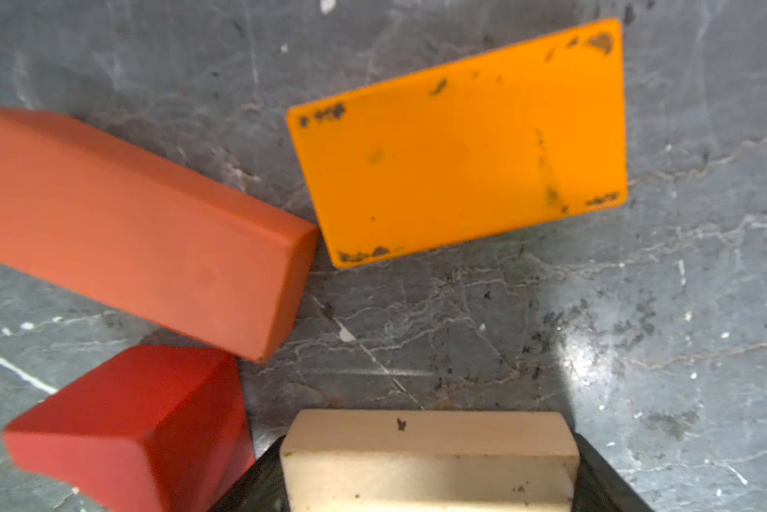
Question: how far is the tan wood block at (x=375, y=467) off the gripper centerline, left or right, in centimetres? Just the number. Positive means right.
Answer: -1.3

